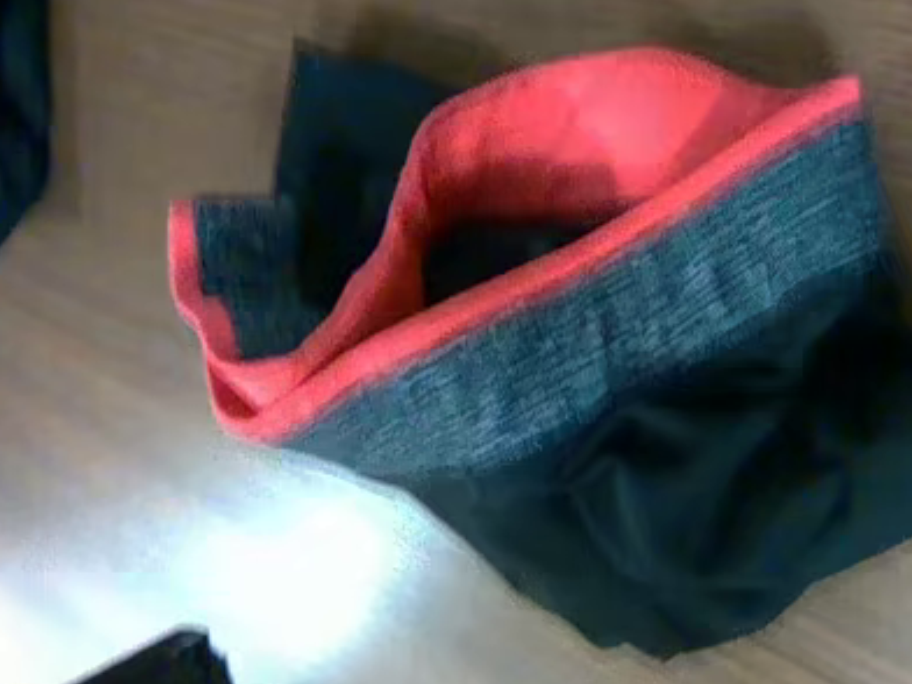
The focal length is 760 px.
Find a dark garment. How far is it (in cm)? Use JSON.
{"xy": [622, 368], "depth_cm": 20.6}
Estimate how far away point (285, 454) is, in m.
0.376
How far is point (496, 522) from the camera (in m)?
0.224
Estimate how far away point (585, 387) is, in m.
0.206
